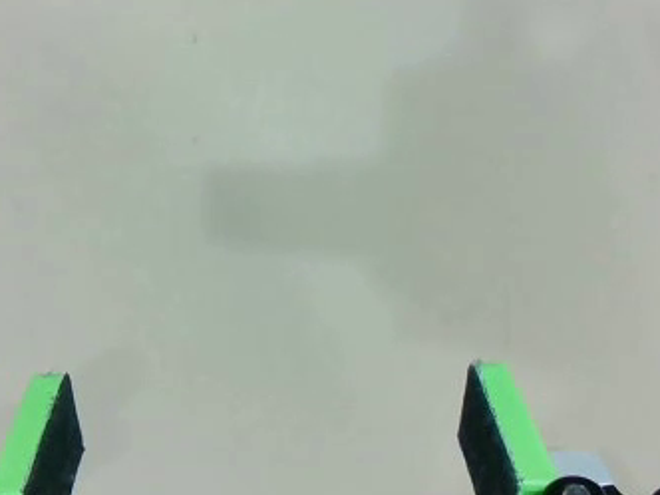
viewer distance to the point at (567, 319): 0.29 m.
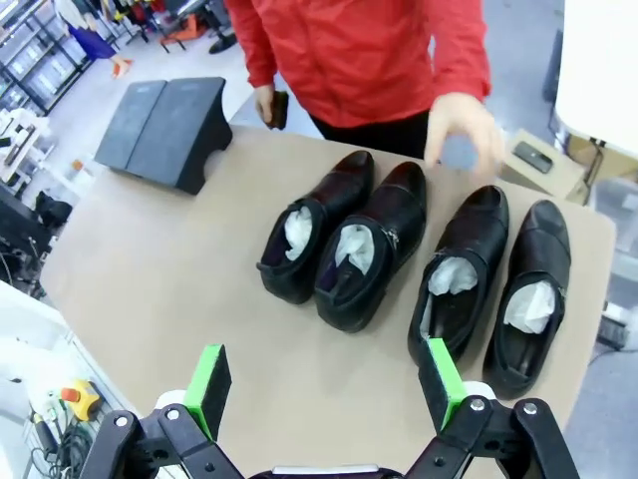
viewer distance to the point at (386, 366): 0.44 m.
